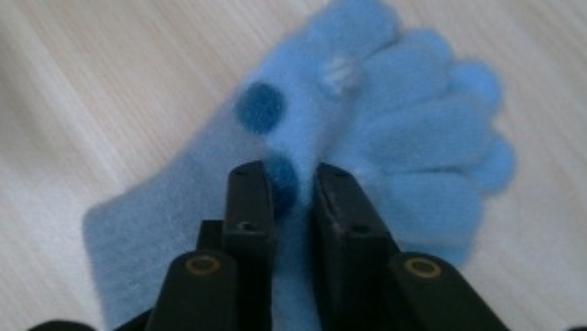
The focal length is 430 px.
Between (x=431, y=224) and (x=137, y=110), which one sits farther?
(x=137, y=110)

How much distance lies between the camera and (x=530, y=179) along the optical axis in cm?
14.9

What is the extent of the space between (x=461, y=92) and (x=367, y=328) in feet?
0.231

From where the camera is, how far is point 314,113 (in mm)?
95

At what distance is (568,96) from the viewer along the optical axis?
0.502ft

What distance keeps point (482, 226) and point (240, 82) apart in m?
0.092

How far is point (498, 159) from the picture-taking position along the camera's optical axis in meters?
0.144

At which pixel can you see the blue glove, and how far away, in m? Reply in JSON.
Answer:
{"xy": [359, 149], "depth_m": 0.101}

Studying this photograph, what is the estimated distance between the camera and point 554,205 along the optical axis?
0.486ft

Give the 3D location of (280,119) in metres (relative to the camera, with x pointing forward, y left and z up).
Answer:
(0.093, 0.003, 0.010)

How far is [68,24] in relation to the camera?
148 mm

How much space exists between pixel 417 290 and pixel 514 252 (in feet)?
0.321

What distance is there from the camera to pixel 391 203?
10.5cm

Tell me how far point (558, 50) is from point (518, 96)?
0.021 metres

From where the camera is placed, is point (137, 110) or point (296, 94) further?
point (137, 110)

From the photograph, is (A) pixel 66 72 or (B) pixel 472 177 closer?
(B) pixel 472 177

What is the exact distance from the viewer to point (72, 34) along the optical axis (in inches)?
5.81

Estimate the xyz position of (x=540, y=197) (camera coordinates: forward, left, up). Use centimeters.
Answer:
(14.8, -7.9, -1.0)
